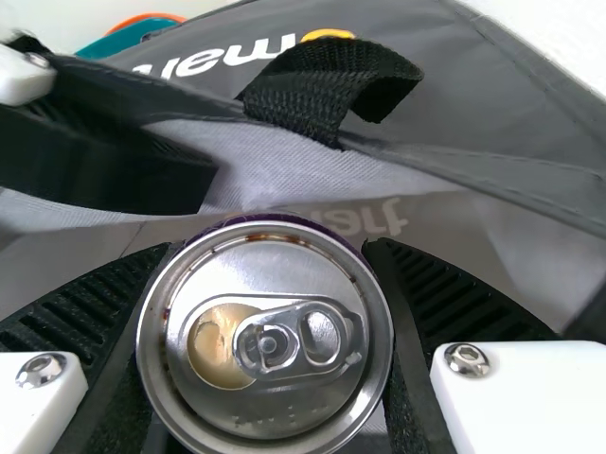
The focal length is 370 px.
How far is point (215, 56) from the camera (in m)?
0.239
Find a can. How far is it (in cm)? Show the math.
Pixel: (275, 406)
Opposite edges: (136, 333), (392, 333)
Apparent size = 392 - 136 = 256 px
Physical size ≈ 5.5 cm
Depth = focal length * physical size / apparent size = 370 * 5.5 / 256 = 7.9 cm
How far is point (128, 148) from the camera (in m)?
0.118
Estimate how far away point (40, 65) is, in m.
0.115
